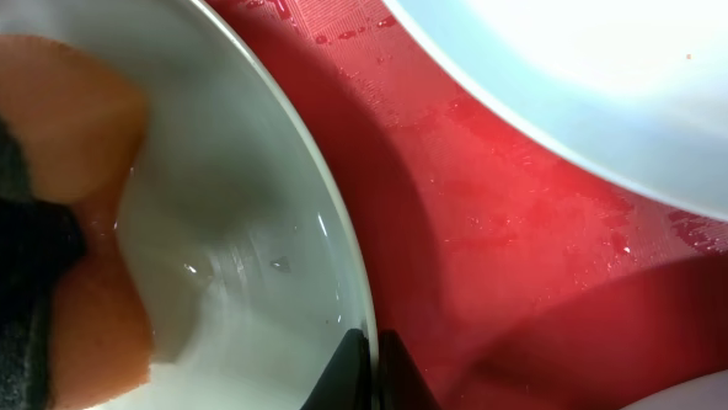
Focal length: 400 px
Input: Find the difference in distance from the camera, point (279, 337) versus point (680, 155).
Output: 3.6 cm.
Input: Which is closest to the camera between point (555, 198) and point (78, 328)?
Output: Point (555, 198).
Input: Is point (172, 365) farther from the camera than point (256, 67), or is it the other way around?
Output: Point (172, 365).
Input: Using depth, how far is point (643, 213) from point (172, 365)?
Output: 12.8 cm.
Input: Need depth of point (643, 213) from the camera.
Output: 7.8 cm.
